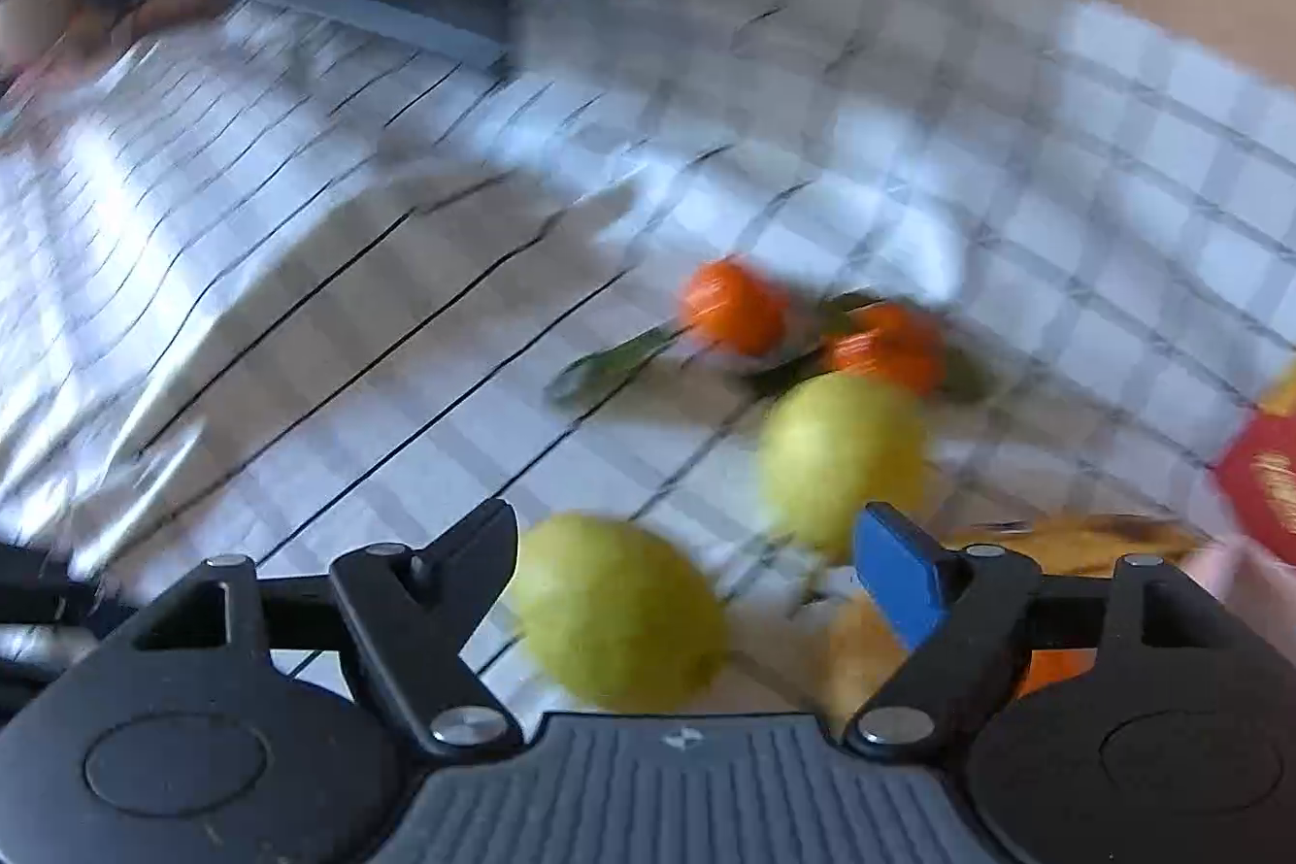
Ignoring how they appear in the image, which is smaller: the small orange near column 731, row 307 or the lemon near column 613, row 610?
small orange

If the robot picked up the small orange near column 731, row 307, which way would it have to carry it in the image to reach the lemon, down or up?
down

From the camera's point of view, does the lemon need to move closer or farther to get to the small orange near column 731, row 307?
farther

